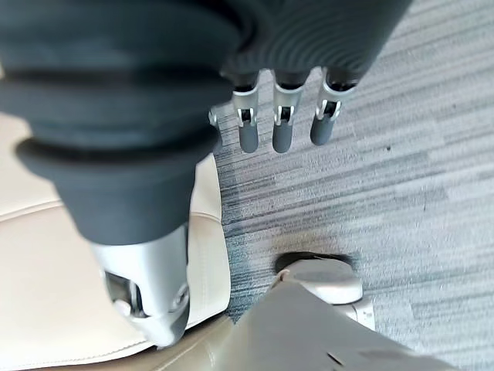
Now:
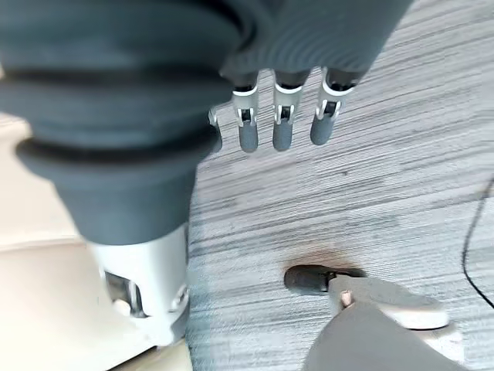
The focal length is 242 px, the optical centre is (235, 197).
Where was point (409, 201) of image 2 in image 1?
[468, 173]
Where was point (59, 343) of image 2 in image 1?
hidden
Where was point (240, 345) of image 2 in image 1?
hidden
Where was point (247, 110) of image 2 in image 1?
on the gripper
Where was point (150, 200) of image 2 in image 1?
on the gripper
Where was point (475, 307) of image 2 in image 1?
out of view
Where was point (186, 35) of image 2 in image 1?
on the gripper
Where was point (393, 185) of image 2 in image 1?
[450, 159]
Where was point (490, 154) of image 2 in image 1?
out of view
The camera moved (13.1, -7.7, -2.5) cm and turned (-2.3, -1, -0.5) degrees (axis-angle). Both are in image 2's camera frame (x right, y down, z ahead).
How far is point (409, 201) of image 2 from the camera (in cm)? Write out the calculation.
Match in image 1: (468, 173)
Lens distortion: small
Without the rotation = (468, 173) rotated by (2.3, 1, 0.5) degrees = (478, 165)
Shift in x = 478 - 409 = 69 px
Pixels from centre = 478 - 235 = 243 px
Depth = (focal length · move right - pixels from centre · move ahead) / shift = (242 · 13.1 - 243 · (-2.5)) / 69 = (3170.2 - (-607.5)) / 69 = 3777.7 / 69 = 54.7 cm
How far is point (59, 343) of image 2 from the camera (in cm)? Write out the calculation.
Match in image 1: hidden, so can't triangulate
Depth ≈ 32.7 cm
